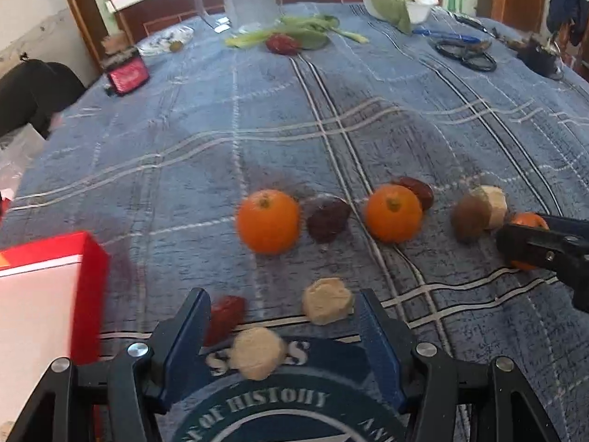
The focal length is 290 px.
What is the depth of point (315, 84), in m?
0.245
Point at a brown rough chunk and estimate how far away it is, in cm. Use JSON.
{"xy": [469, 220], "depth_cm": 13.5}
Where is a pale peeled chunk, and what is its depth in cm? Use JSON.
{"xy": [327, 299], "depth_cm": 12.8}
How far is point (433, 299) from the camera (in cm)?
12.4
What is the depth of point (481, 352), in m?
0.103
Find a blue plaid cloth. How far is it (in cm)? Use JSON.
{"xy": [154, 169], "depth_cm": 21.8}
